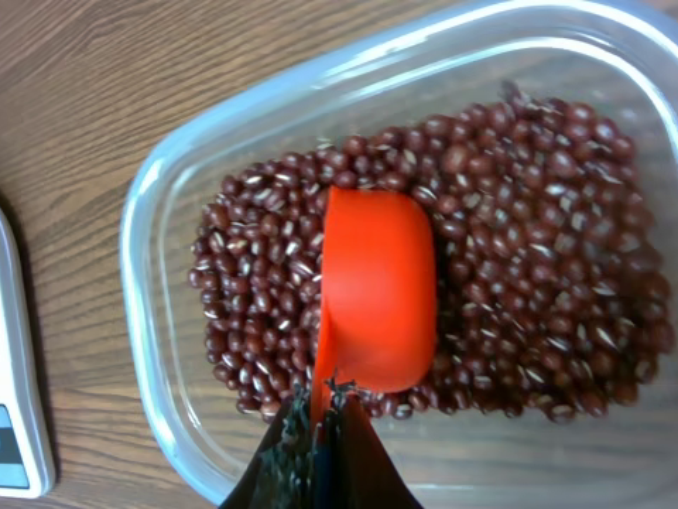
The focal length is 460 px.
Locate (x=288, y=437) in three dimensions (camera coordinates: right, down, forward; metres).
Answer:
(-0.008, 0.029, 0.072)

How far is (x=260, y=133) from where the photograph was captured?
0.129 m

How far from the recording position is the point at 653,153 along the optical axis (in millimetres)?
142

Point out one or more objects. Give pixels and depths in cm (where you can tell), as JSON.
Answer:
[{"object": "orange scoop", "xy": [377, 289], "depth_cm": 11.5}, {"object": "beans", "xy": [536, 255], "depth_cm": 12.6}, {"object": "clear tub", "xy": [154, 269]}]

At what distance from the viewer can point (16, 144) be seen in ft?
0.981

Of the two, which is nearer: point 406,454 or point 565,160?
point 565,160

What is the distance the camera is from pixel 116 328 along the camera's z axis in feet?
0.848

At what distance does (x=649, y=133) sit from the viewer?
0.467 feet

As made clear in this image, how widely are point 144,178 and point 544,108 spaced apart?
0.116 meters

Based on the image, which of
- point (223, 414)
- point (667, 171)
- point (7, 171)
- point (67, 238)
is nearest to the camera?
point (667, 171)

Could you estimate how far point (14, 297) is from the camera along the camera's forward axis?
0.925ft

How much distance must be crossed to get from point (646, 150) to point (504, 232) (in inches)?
2.30

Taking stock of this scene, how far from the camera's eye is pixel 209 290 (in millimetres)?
148

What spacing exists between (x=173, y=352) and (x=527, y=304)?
110 millimetres

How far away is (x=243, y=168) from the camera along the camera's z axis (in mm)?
145

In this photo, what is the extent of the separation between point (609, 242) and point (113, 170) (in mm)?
244

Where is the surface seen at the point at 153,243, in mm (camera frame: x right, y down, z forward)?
(-59, -3, 146)

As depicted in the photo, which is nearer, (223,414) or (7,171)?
(223,414)
